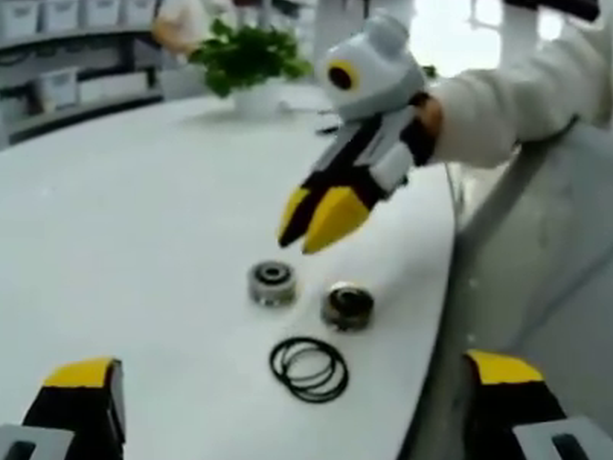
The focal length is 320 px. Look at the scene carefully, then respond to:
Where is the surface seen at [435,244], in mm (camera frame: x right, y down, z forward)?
(151, 18, 360)

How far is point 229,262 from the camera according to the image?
12.17 inches

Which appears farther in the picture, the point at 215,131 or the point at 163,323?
the point at 215,131

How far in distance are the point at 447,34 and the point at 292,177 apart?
505.9 centimetres

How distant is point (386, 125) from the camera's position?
234 mm

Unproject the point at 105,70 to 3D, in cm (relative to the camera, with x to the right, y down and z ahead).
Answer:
(-173.5, -137.5, 218.1)

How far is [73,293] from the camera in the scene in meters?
0.24

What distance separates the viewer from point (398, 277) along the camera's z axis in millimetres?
304

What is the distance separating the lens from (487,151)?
278 millimetres

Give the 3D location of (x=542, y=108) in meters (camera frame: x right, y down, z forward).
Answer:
(0.248, -0.120, 0.255)

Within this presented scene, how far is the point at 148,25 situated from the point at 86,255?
2.40 m

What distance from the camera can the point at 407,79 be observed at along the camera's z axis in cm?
22.3

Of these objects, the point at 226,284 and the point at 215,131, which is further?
the point at 215,131

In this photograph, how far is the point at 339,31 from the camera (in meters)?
4.46

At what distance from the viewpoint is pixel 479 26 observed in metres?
3.73

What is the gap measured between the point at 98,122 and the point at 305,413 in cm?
116.1

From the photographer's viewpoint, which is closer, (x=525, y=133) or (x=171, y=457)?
(x=171, y=457)

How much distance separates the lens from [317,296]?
10.90 inches

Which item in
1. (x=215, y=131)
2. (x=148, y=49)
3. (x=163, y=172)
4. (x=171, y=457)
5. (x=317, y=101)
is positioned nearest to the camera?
(x=171, y=457)

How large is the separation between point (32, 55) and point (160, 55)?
1289mm

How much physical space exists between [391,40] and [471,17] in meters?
5.30

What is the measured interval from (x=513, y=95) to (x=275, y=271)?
29.0 cm

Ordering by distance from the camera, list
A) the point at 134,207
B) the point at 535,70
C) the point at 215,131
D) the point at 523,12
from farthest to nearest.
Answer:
the point at 523,12 > the point at 215,131 > the point at 134,207 > the point at 535,70
